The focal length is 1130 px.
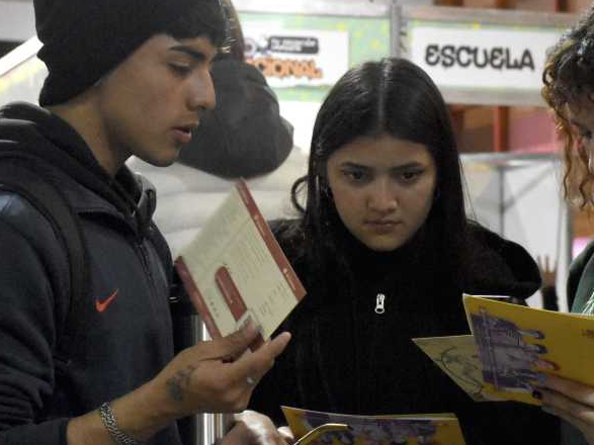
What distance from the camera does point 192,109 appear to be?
1502 millimetres

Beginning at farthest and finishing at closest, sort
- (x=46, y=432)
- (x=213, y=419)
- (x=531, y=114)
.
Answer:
(x=531, y=114) > (x=213, y=419) > (x=46, y=432)

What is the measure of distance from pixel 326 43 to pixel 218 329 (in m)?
4.11

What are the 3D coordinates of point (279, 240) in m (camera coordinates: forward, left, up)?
(2.15, 0.03, -0.03)

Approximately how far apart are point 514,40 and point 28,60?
2.86 m

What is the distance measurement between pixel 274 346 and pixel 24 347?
0.28m

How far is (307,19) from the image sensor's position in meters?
5.28

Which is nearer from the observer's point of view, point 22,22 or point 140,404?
point 140,404

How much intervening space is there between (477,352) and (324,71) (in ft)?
12.8

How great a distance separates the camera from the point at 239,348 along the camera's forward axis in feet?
4.25

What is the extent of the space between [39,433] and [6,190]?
30 centimetres

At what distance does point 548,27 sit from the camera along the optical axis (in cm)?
589

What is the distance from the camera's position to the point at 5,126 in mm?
1451

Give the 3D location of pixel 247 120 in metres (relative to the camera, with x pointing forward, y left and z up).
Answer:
(3.15, 0.14, 0.28)

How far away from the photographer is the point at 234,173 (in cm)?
338

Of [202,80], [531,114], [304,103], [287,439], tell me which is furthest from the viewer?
[531,114]

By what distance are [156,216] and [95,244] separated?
6.41 feet

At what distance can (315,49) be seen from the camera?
530cm

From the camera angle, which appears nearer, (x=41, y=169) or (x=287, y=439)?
(x=41, y=169)

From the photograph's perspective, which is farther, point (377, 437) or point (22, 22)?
point (22, 22)

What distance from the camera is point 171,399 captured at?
128cm

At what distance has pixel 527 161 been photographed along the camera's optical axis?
5.77 meters

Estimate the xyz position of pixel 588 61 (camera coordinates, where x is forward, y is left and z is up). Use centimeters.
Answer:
(169, -44, 25)
